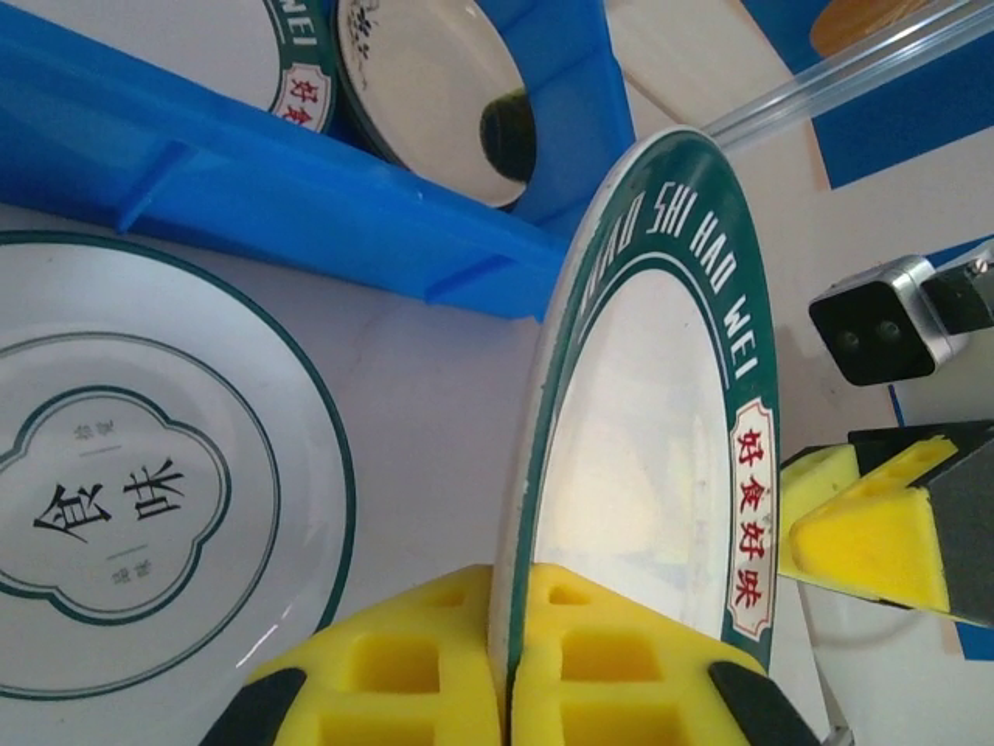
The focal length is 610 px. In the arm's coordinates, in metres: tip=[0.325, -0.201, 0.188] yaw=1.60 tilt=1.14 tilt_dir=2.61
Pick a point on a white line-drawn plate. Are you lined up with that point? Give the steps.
White line-drawn plate: pixel (140, 482)
Spot straight below the gripper: (122, 626)
Error right in the picture ≈ -0.005 m (measured parallel to the ground, though from here the point appears right of the landing spot)
Error up in the picture ≈ 0.046 m
Picture right, in the arm's axes = (cos(yaw), sin(yaw)) = (cos(1.60), sin(1.60)) = (-0.029, 1.000)
Picture up, in the arm's axes = (-sin(yaw), cos(yaw)) = (-1.000, -0.029)
Move = error right · picture right + error up · picture up = -0.005 · (-0.029, 1.000) + 0.046 · (-1.000, -0.029) = (-0.046, -0.006) m
New position = tip + move = (0.325, -0.201) + (-0.046, -0.006) = (0.279, -0.207) m
Distance to move = √((-0.046)² + (-0.006)²) = 0.046 m
Lined up (within 0.02 m)? 0.046 ≥ 0.02, so no
